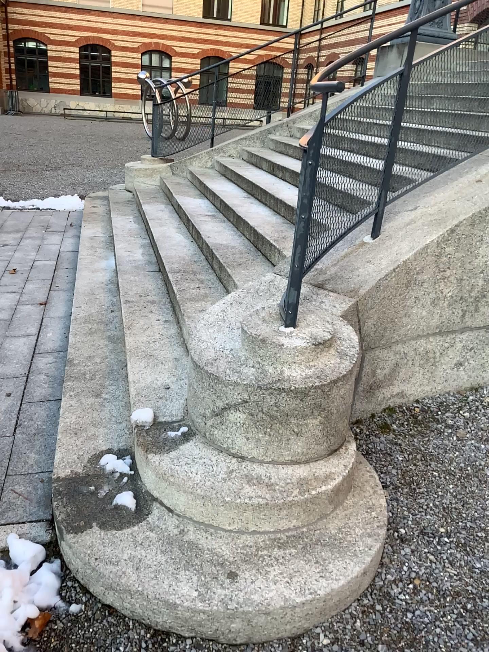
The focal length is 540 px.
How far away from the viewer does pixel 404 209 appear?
294cm

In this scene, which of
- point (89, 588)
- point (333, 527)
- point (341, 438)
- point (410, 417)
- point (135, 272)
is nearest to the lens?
point (89, 588)

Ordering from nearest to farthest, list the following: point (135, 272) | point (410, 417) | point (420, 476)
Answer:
point (420, 476)
point (410, 417)
point (135, 272)

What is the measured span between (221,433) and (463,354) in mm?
1716

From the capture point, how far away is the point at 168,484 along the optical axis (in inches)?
77.4

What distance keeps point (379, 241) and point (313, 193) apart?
532mm

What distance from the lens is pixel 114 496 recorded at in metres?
2.01

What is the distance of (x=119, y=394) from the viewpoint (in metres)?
2.69

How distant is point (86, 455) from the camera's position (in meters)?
2.26

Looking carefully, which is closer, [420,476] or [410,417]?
[420,476]

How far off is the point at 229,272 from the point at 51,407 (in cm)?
134

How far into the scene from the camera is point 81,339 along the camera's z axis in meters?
3.36

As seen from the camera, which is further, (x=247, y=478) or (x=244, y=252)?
(x=244, y=252)

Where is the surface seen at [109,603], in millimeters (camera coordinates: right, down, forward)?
(-440, 935, 1770)

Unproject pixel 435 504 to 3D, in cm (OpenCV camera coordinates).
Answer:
(82, 79, 230)

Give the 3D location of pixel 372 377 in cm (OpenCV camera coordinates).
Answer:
(67, 30, 281)

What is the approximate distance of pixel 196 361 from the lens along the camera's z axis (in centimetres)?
214

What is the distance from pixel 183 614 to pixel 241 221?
3.17m

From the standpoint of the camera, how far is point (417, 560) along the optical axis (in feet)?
6.61

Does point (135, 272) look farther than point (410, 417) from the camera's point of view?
Yes

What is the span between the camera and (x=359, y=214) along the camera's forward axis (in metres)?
2.70

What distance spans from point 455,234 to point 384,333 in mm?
630

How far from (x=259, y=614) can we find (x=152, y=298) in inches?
88.3
